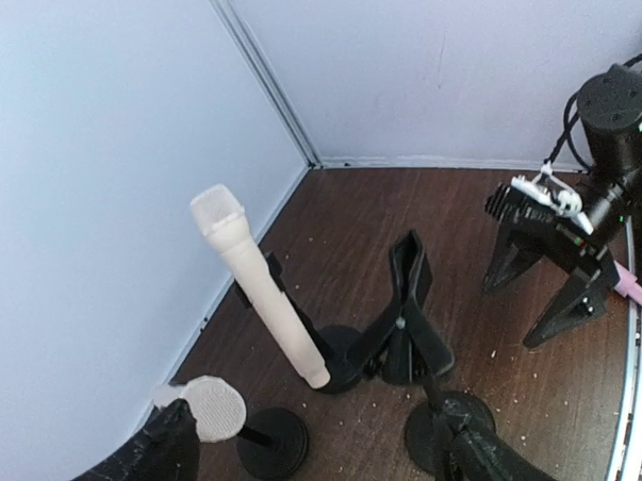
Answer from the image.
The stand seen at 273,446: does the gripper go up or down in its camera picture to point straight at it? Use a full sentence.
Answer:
In the wrist camera image, pointing straight at the stand seen at 273,446 requires the gripper to move down.
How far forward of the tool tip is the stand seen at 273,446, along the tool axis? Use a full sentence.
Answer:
The axial distance from the jaws to the stand seen at 273,446 is 21.5 centimetres.
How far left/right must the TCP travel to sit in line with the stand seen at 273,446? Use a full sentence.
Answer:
Relative to the jaws, the side-to-side position of the stand seen at 273,446 is 5.6 centimetres to the left.
